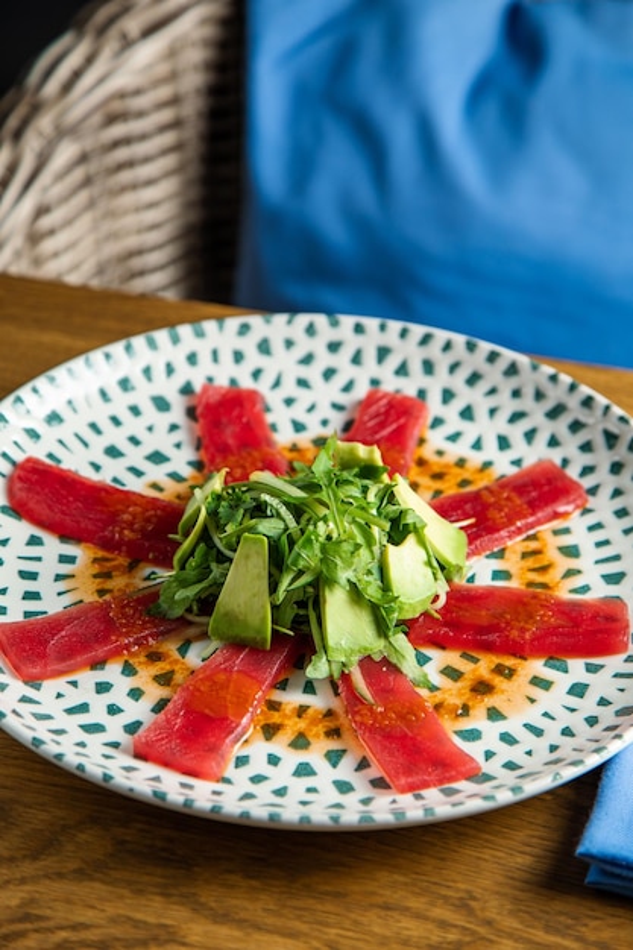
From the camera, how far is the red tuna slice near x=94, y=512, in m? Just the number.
0.843

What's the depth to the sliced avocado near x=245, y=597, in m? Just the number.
0.755

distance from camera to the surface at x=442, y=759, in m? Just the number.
0.717

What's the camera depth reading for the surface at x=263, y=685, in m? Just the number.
0.744

